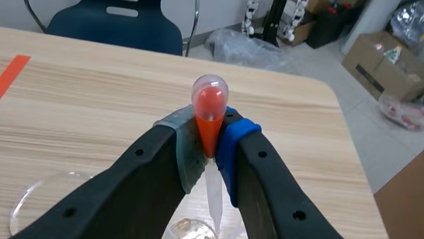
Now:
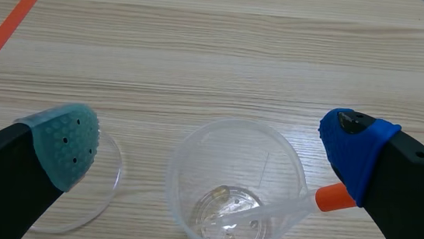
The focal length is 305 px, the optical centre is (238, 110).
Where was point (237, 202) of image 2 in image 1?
[196, 230]
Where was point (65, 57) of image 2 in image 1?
[55, 115]
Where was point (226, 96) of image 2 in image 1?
hidden
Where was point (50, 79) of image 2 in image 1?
[43, 133]
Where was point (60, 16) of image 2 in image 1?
[49, 79]
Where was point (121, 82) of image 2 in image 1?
[104, 137]
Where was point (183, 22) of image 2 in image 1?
[153, 91]
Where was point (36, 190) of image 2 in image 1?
on the gripper
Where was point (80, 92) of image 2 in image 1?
[70, 144]
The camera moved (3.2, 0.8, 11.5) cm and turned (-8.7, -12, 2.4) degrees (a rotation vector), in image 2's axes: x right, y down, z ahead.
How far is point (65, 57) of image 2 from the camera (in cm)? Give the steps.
In image 1: (55, 115)
Lens distortion: small
With the camera's turn undone = (55, 115) rotated by (8.7, 12, -2.4) degrees = (132, 76)
Parallax in x = 132 - 65 = 67 px
Pixels from centre = 132 - 238 = -106 px
Depth = (focal length * move right - pixels from centre * move ahead) / parallax = (305 * 3.2 - (-106) * 11.5) / 67 = (976 - (-1219)) / 67 = 2195 / 67 = 32.8 cm
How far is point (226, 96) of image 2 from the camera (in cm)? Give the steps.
In image 1: hidden, so can't triangulate
Depth ≈ 31.5 cm
